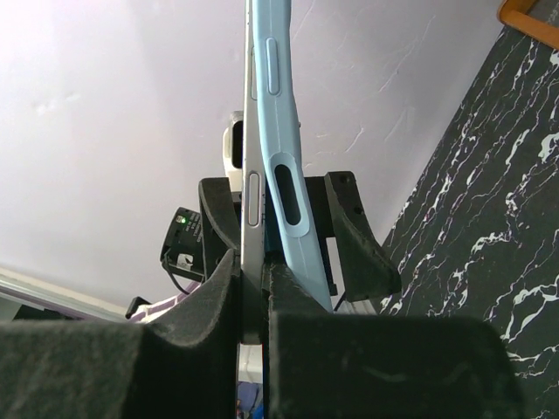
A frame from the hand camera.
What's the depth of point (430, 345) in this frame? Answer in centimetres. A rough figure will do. 3 cm
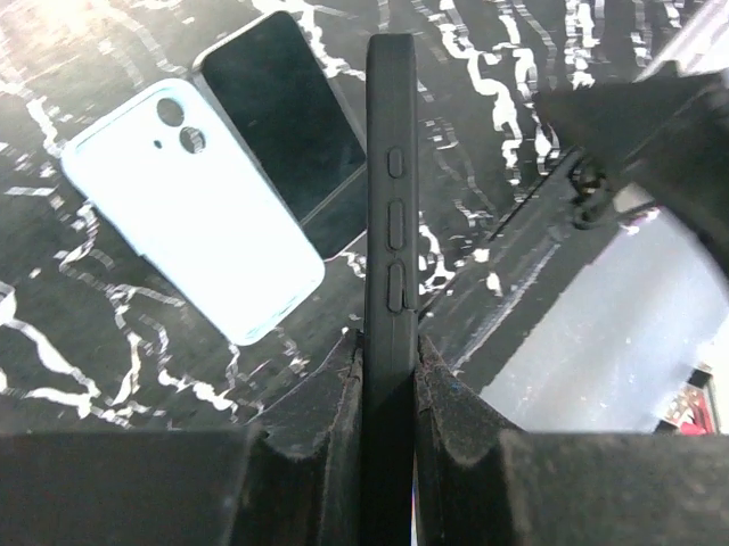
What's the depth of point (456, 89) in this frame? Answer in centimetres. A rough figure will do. 37 cm
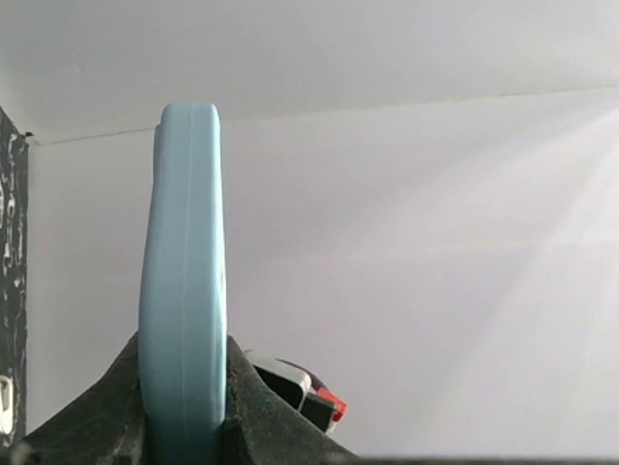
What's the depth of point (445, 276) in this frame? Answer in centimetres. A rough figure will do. 88 cm
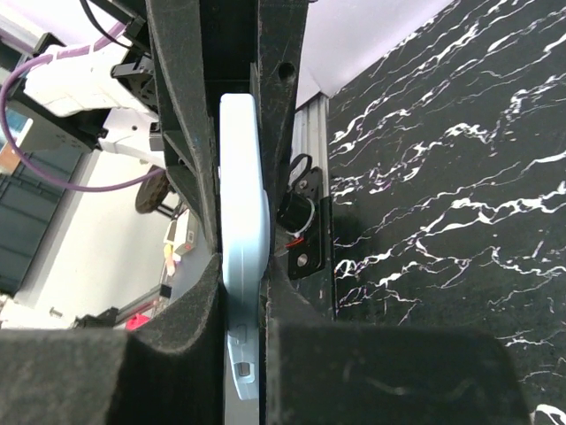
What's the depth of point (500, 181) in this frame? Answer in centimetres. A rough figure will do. 41 cm
